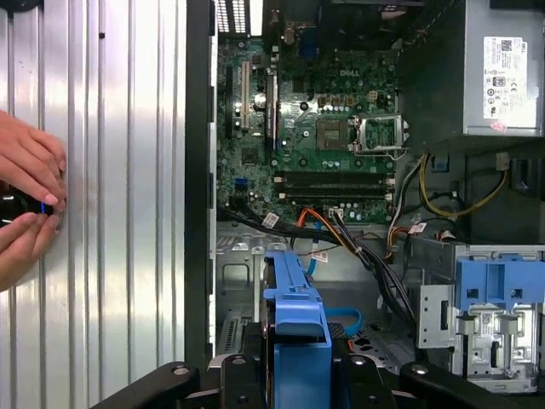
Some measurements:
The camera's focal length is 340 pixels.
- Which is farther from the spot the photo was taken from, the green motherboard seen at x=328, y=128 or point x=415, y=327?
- The green motherboard seen at x=328, y=128
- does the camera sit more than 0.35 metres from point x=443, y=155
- Yes
